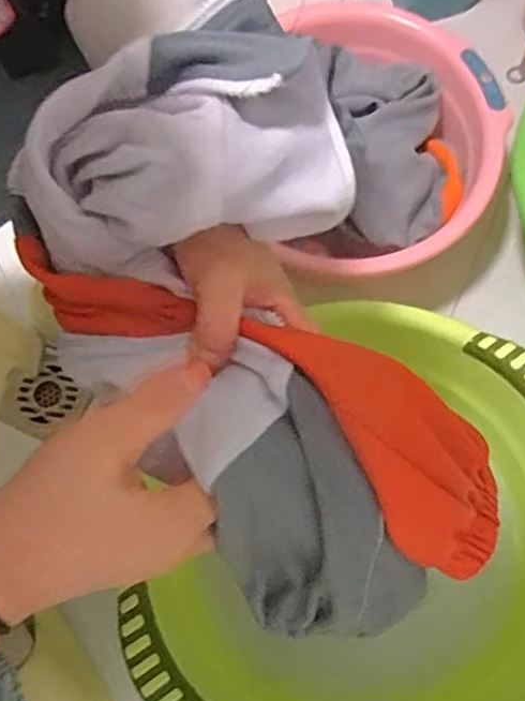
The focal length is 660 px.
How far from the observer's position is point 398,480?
328 mm

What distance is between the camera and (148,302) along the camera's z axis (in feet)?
1.17

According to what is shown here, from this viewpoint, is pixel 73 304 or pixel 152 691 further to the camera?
pixel 152 691

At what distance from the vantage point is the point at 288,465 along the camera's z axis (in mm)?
305

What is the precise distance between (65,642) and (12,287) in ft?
1.40

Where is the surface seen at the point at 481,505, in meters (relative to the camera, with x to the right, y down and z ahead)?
(0.128, 0.091, 0.371)

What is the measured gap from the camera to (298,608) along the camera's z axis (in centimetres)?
38.1

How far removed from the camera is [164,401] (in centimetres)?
27.5

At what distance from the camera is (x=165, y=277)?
1.159 ft

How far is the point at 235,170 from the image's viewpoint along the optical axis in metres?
0.30

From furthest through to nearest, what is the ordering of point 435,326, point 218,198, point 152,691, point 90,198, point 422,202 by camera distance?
point 422,202 > point 435,326 > point 152,691 > point 90,198 > point 218,198

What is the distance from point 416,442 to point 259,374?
8.8cm

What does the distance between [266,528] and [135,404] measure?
0.09m

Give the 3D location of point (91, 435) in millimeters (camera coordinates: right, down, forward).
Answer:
(-67, 35, 268)

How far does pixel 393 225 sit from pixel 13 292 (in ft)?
1.52

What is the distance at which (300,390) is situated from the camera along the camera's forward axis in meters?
0.31

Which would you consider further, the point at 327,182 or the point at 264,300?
the point at 264,300

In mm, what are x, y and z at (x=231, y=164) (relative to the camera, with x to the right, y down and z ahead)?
(-12, -79, 300)

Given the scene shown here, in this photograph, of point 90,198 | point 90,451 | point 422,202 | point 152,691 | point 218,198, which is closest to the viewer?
point 90,451

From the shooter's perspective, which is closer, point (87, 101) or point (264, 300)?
point (87, 101)

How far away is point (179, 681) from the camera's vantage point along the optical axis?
50.8 centimetres

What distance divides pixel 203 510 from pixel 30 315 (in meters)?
0.61

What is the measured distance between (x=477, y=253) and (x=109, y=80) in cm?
58.4
